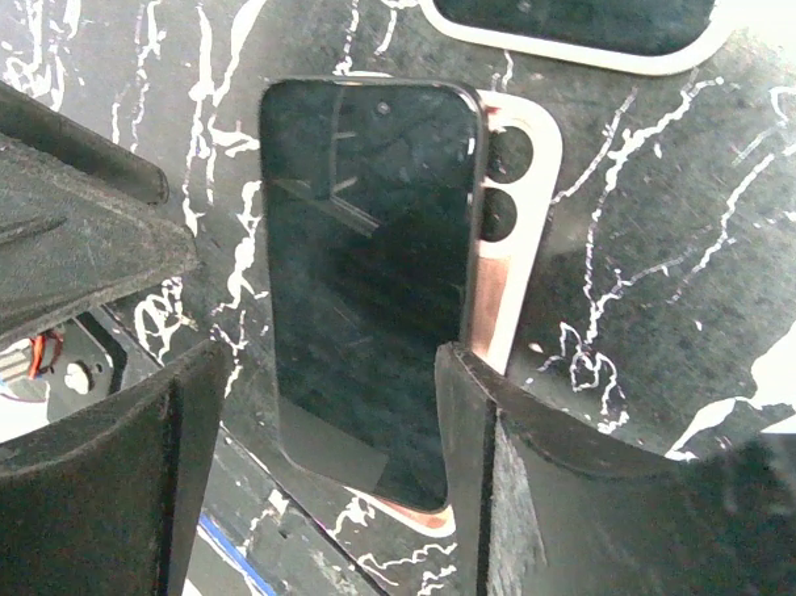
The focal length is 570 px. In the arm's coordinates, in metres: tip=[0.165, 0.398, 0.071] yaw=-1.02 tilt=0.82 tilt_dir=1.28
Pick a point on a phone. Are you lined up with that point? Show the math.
Phone: pixel (375, 143)
Where the gripper would land, going straight down: (396, 316)
Error right in the image ≈ -0.005 m
Error up in the image ≈ 0.053 m
Image right, in the arm's axes = (cos(yaw), sin(yaw)) = (cos(-1.02), sin(-1.02)) = (0.523, -0.852)
Image up, in the arm's axes = (-sin(yaw), cos(yaw)) = (0.852, 0.523)
Move = error right * image right + error up * image up = -0.005 * (0.523, -0.852) + 0.053 * (0.852, 0.523) = (0.043, 0.032) m
New position = tip + move = (0.165, 0.398) + (0.043, 0.032) = (0.208, 0.430) m
Distance to move = sqrt(0.043^2 + 0.032^2) = 0.054 m
Lined up (within 0.02 m)? 0.054 >= 0.02, so no
